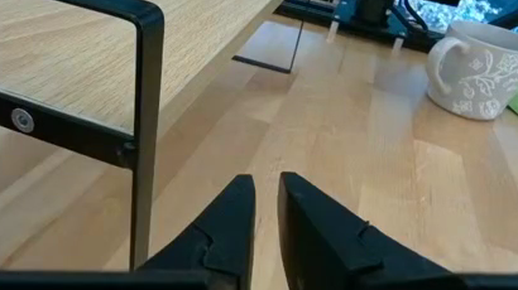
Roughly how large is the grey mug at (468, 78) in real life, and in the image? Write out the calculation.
Real size ~ 13.0 cm
Edges: (446, 109), (504, 29)
Size in the image = sqrt((504 - 446)**2 + (109 - 29)**2) = 99 px
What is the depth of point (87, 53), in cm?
15.2
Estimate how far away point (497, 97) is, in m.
0.481
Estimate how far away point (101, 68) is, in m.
0.143
